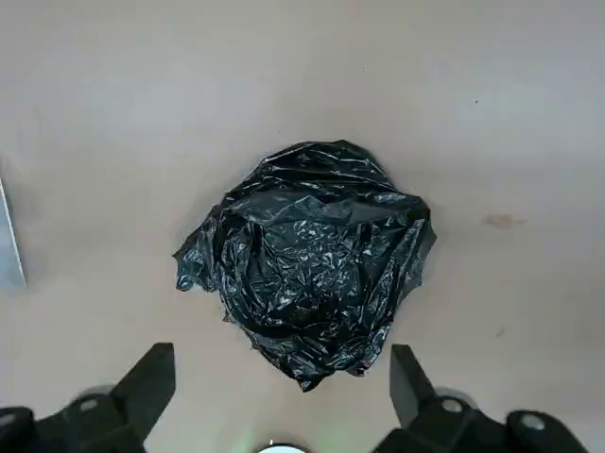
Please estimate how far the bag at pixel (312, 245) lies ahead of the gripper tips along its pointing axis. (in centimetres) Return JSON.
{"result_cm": 44.1}
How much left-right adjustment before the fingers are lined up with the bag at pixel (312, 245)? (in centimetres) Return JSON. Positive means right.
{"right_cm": 1.4}
